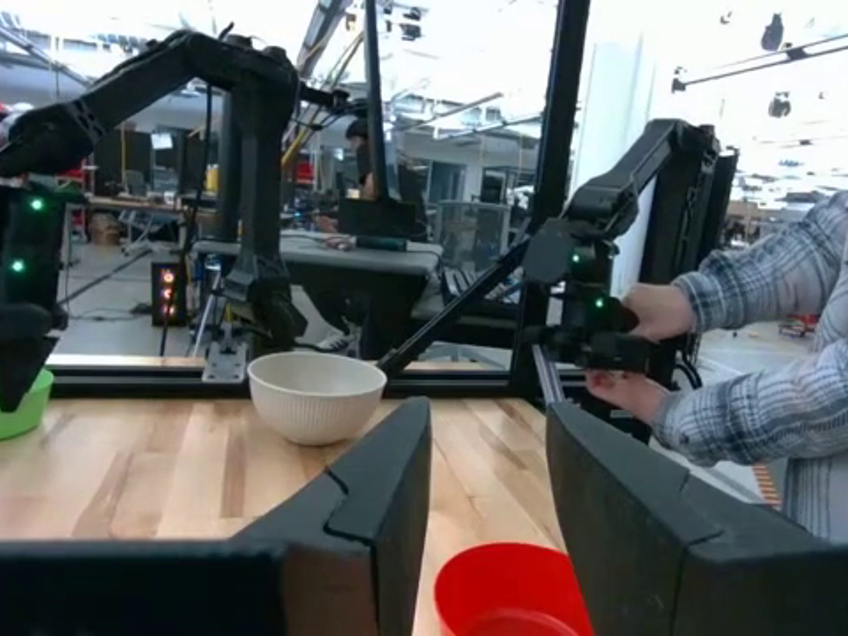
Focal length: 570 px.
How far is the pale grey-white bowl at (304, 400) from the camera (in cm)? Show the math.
Physical size ≈ 13.4 cm
Edge pixels: (251, 398), (380, 398)
Size in pixels = 380 − 251 = 129 px
Depth = focal length × physical size ÷ size in pixels = 570 × 13.4 ÷ 129 = 59.2 cm
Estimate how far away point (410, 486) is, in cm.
7.8
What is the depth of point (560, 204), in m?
0.805
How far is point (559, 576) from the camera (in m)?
0.379
